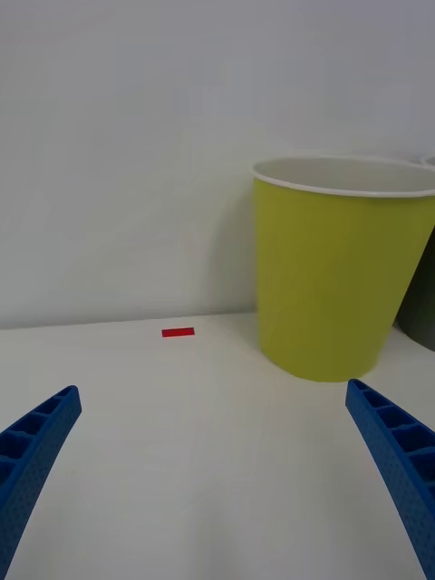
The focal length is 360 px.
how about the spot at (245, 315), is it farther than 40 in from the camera nope
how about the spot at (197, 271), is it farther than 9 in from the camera yep
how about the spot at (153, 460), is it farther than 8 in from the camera yep
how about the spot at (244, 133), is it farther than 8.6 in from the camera yep
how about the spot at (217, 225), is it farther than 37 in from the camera nope
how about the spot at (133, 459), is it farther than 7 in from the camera yep
